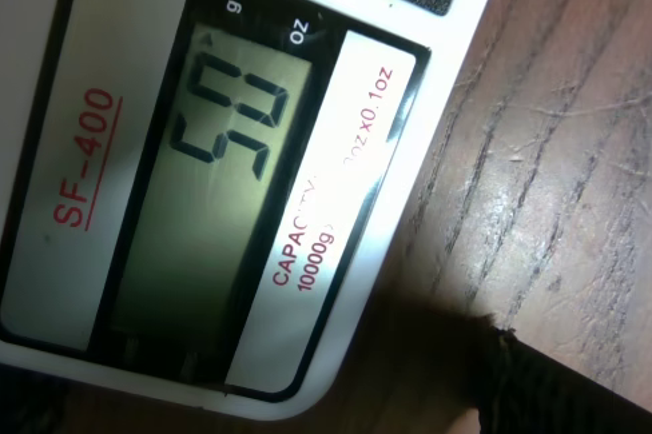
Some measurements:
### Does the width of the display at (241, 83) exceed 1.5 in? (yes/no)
no

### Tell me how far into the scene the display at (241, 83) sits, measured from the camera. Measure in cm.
7.0 cm

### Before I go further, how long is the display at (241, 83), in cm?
5.3 cm

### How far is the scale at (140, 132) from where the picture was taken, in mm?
70 mm

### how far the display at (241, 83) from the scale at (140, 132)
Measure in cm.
1.8 cm

